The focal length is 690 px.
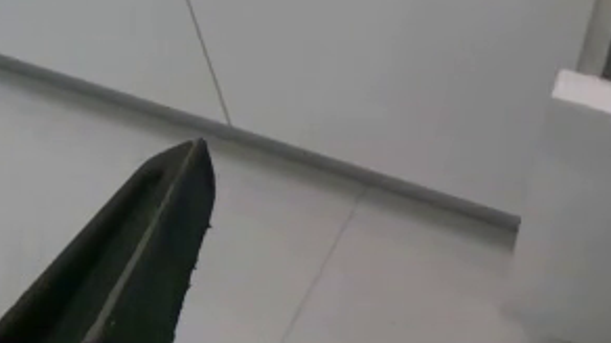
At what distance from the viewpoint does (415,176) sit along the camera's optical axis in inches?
28.34

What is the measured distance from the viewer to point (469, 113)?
2.011ft

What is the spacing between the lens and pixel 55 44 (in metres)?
0.880

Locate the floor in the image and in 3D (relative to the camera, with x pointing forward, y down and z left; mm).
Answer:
(3,183), at (940, 16, 379)

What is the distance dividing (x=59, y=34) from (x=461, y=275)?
0.547 meters

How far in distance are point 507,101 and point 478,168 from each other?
102mm

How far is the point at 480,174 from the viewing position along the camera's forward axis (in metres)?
0.667

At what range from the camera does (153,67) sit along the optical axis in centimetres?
81.3

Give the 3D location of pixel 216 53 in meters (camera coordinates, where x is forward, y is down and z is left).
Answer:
(0.736, -0.122, 0.089)

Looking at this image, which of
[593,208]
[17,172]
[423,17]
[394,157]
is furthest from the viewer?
[17,172]

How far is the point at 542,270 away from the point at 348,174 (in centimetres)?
48.0

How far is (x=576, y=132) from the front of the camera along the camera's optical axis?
0.992ft

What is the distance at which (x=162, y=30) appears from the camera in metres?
0.751

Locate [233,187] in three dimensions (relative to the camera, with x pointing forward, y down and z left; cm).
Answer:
(89.0, 2.1, 8.8)

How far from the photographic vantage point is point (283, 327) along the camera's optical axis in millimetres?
766

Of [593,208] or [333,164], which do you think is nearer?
[593,208]

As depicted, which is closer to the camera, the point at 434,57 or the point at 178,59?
the point at 434,57

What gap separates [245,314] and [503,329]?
28.7 centimetres
